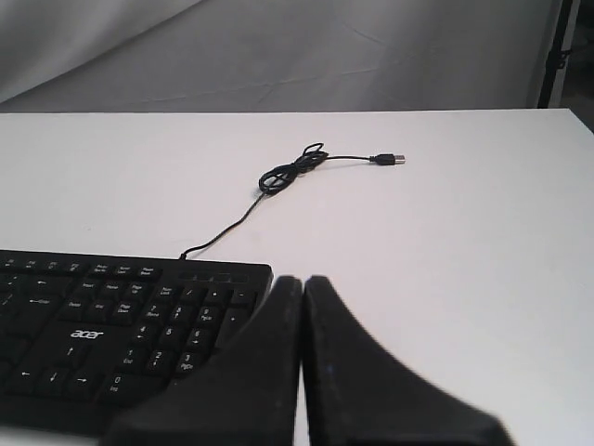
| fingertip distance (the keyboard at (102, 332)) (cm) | 23 |
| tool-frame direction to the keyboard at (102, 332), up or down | down |
